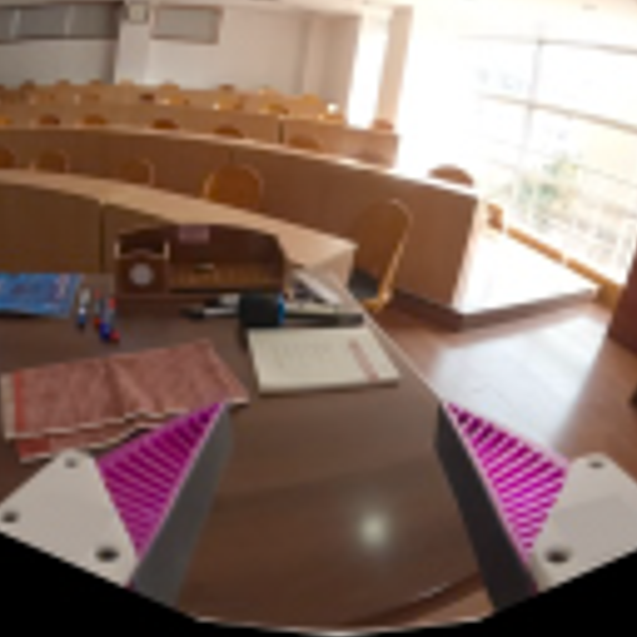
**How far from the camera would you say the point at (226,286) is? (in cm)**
97.9

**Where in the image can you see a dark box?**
(196,266)

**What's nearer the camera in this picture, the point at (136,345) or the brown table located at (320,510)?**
brown table located at (320,510)

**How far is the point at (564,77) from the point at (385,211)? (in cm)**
344.8

